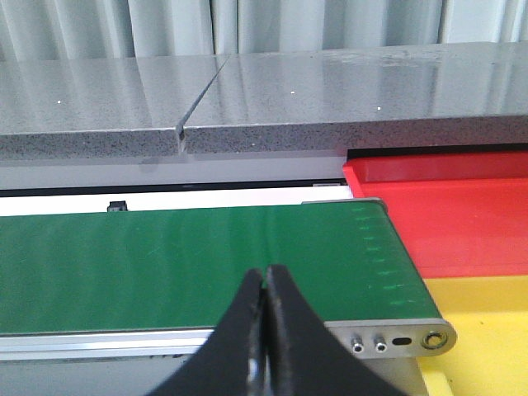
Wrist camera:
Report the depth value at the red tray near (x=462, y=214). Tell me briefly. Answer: About 18.9 inches from the camera.
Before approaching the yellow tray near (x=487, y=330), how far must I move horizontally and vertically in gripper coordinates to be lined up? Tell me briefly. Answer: Move 6.9 inches to the right and 5.9 inches down.
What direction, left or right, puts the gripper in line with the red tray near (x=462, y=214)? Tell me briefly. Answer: Confirmed: right.
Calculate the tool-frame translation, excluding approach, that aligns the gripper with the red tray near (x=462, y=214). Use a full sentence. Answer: The gripper should go 9.1 inches to the right and 5.0 inches down.
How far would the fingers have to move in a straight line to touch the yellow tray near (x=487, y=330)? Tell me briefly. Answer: The fingertips are 11.2 inches from the yellow tray near (x=487, y=330).
